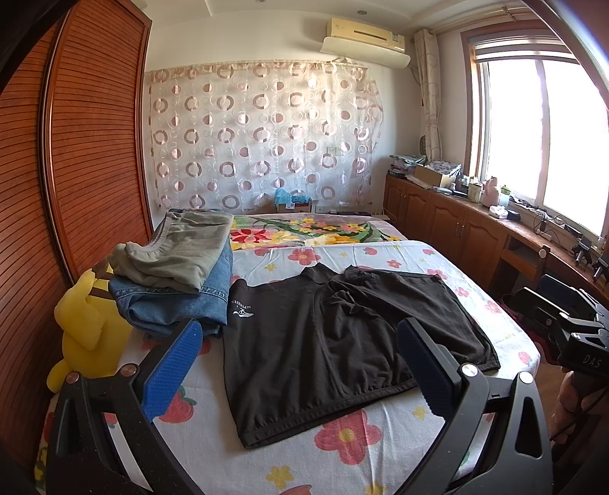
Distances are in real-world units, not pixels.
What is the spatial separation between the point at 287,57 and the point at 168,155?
1315mm

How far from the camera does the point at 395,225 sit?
6.601ft

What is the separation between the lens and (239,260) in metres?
0.454

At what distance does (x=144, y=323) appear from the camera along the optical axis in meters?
0.224

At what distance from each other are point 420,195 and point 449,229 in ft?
1.317

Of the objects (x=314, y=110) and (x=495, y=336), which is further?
(x=314, y=110)

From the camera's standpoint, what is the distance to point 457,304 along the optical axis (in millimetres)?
335

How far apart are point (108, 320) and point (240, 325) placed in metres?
0.368

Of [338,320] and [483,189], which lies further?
[483,189]

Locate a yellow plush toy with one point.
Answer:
(88,328)

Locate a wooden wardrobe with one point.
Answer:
(76, 152)

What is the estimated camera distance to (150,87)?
1323 mm

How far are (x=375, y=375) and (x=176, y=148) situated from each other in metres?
2.093

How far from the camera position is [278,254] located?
483 millimetres

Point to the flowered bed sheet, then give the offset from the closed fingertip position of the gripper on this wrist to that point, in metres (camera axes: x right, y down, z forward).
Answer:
[343,449], offset (0.041, 0.145, 0.031)

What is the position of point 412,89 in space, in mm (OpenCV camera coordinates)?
(1092, -1615, 1650)

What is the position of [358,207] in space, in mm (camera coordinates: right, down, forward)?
(554, -463, 2133)

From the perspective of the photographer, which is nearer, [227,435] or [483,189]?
[227,435]

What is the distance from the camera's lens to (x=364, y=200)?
82.94 inches

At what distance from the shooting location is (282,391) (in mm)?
220
